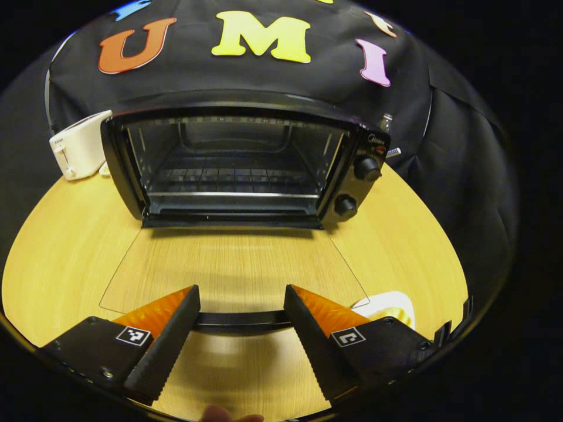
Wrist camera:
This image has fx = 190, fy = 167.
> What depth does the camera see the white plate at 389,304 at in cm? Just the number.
20.6
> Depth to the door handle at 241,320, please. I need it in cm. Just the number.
16.2
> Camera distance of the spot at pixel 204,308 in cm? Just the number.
17.5
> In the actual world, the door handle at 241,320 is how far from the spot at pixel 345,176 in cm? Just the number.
21.6
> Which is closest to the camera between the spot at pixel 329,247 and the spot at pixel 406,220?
spot at pixel 329,247
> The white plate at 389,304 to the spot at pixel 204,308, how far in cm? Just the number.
25.1
